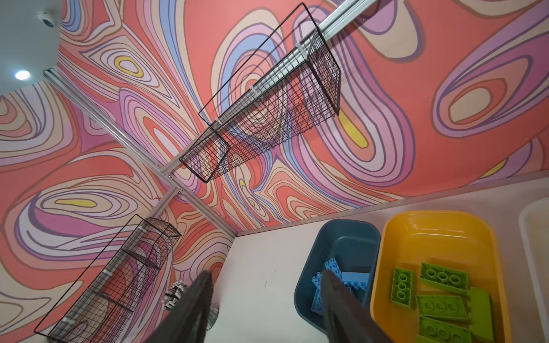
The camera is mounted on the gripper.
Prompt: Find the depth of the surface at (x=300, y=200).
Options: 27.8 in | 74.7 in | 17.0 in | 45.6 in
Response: 27.8 in

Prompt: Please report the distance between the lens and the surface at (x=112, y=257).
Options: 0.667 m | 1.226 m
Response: 0.667 m

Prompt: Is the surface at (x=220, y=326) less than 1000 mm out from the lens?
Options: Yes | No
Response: Yes

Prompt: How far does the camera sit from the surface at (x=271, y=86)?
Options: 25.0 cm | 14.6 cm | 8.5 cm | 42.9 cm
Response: 42.9 cm

